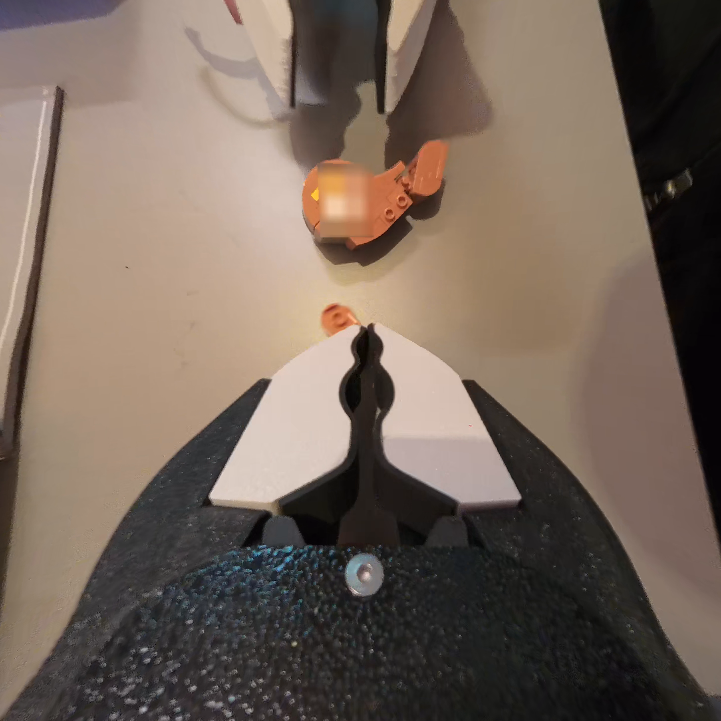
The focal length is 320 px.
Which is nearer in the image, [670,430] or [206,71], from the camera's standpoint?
[670,430]

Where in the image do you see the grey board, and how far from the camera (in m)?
(14, 235), 0.165 m

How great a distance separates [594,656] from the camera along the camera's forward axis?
1.63 inches

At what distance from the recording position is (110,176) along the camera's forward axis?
0.171m

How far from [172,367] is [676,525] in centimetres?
23.0

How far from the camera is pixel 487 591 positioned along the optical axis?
4.7 centimetres

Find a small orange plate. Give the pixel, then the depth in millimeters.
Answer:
(338, 316), 152 millimeters

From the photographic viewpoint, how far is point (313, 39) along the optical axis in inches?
7.01

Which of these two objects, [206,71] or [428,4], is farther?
[206,71]

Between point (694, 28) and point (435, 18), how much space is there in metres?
0.122

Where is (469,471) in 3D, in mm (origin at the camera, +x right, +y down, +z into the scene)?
(24, 24, 69)

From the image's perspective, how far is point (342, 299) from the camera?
0.155 metres

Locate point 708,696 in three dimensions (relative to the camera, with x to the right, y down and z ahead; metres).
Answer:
(0.134, 0.129, 0.122)

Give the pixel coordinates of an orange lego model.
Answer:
(359, 204)

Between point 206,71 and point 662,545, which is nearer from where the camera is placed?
point 662,545

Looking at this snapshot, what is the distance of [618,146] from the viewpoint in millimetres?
159

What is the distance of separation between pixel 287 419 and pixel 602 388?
0.141 m

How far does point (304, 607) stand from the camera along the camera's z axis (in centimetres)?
4.6

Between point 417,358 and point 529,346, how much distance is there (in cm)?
7.4

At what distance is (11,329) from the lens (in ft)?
0.508
